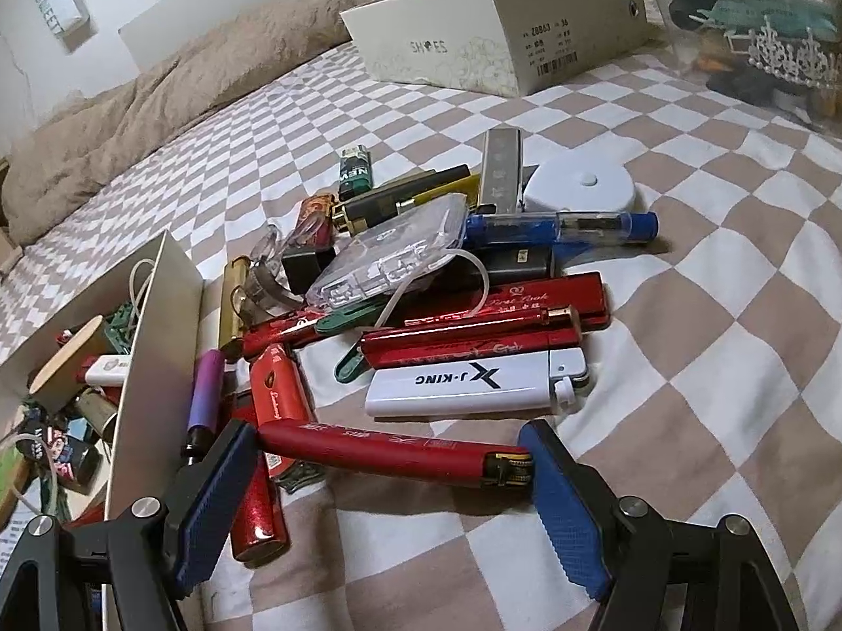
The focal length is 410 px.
Can you tell how far the red case seen at (x=516, y=294) is from the camera, in centimeters? About 14.7 cm.
Can you tell whether the long red lighter seen at (x=385, y=448) is broader than 2.4 cm? True or false? False.
Determine the distance from the red case seen at (x=516, y=294) to the long red lighter seen at (x=385, y=448). Give it in centimeters. About 7.8 cm.
Which object, the white J-KING lighter seen at (x=477, y=386) or the shoe box seen at (x=490, y=33), has more distance to the camera? The shoe box.
